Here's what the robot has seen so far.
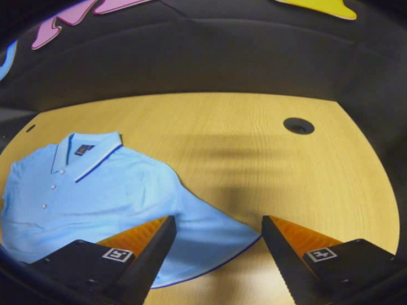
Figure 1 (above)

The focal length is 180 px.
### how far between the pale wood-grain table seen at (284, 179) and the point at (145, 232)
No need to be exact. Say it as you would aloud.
twenty centimetres

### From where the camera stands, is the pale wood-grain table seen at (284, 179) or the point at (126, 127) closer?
the pale wood-grain table seen at (284, 179)

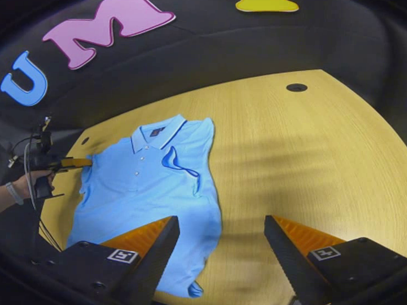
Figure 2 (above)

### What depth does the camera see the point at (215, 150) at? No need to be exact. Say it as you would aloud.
thirty-six centimetres

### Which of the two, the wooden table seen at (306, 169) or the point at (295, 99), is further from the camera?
the point at (295, 99)

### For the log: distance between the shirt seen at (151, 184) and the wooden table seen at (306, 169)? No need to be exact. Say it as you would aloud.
twenty-nine centimetres

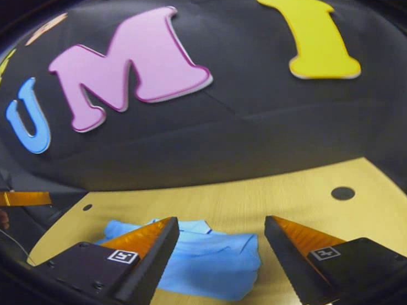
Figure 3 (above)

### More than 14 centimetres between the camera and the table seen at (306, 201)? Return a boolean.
true

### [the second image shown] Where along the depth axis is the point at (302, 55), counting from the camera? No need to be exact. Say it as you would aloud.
forty-four centimetres

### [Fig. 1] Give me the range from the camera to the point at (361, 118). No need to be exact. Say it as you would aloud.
thirty-seven centimetres

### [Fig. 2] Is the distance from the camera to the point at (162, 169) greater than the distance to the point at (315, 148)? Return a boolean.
true

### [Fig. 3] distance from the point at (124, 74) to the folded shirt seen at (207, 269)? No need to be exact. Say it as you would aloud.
forty-six centimetres

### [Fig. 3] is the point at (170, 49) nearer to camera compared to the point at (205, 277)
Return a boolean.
false

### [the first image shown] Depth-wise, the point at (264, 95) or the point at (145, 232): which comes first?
the point at (145, 232)

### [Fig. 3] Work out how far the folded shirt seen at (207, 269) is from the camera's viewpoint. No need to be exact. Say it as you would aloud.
twenty-four centimetres

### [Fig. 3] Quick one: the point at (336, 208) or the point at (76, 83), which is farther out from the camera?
the point at (76, 83)

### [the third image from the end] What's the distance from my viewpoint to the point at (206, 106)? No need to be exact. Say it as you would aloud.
thirty-eight centimetres

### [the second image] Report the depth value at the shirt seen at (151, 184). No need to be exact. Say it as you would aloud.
thirty-five centimetres

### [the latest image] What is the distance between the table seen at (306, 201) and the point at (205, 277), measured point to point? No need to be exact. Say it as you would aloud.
twenty-eight centimetres

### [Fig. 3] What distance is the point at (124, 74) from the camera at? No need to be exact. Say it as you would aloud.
thirty-two centimetres

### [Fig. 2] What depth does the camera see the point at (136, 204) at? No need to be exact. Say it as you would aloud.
thirty-three centimetres

